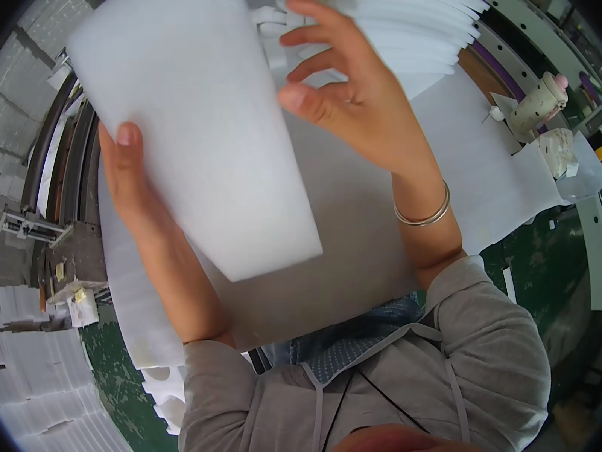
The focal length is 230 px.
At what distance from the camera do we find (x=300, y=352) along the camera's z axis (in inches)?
15.86

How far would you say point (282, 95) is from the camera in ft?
0.359

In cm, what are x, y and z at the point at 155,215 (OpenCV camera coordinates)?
(-10.0, -0.8, 13.6)

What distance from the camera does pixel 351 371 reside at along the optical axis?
9.09 inches

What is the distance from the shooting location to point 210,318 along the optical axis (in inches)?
10.50

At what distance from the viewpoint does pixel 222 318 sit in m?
0.301

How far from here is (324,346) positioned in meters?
0.379

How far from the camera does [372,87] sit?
0.111 meters

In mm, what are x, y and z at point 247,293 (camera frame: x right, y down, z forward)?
(-77, 98, 320)

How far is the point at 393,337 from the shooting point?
0.232 m

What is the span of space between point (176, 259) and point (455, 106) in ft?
1.889

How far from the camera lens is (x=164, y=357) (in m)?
0.346

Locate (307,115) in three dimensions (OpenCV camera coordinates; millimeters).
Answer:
(4, -60, 116)
